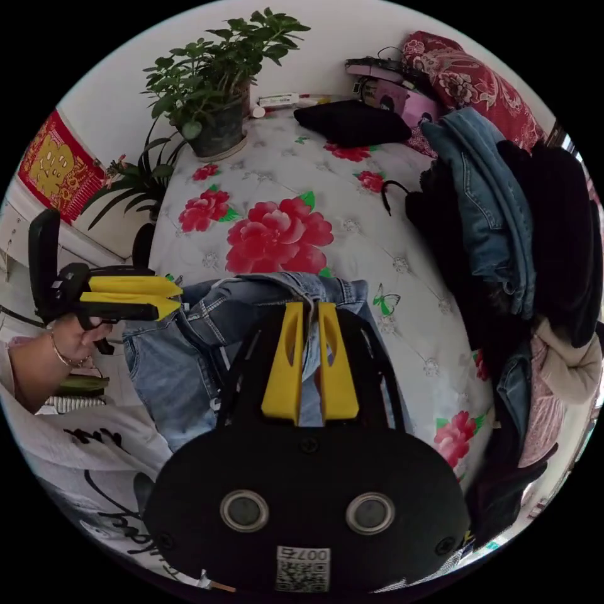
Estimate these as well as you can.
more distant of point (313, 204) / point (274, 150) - point (274, 150)
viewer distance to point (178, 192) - 35.3 cm
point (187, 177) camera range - 36.6 cm
